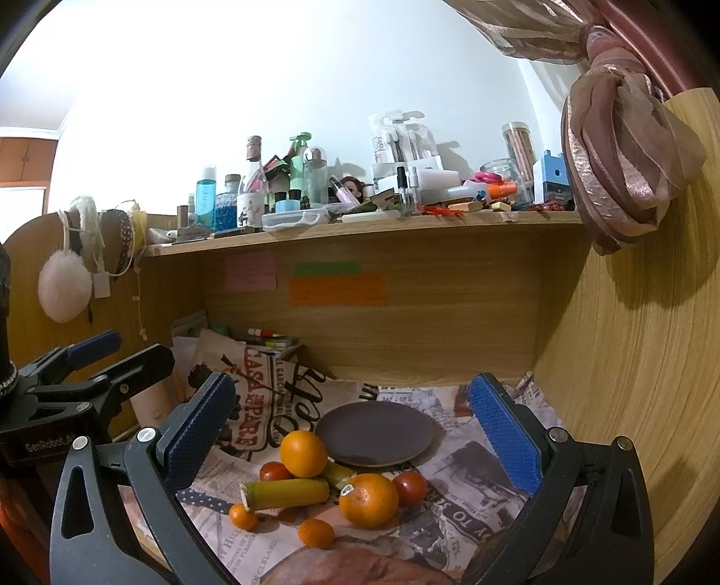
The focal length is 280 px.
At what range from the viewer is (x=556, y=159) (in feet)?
0.922

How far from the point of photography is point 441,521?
22.9 cm

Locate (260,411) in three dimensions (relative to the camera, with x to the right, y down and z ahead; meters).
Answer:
(-0.183, 0.225, 0.500)

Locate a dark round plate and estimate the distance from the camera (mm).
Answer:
(375,433), 435 mm

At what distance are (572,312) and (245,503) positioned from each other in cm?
49.6

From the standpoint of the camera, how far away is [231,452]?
0.373m

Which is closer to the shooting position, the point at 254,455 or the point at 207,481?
the point at 207,481

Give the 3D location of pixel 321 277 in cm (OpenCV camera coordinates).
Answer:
(-6.4, -4.3, 57.1)

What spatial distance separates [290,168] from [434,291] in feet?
1.196

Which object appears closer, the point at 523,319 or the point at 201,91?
the point at 523,319

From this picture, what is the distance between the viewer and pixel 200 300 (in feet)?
2.129

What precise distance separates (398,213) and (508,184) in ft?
0.508

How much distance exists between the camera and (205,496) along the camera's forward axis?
0.841 ft

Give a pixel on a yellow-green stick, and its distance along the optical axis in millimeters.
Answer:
(286,493), 254 millimeters

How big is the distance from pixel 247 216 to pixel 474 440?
1.640 feet

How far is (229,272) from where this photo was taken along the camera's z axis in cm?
62.6

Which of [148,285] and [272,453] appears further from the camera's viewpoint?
[148,285]

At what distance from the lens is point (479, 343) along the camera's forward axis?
509 mm

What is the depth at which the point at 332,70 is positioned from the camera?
49.6 centimetres
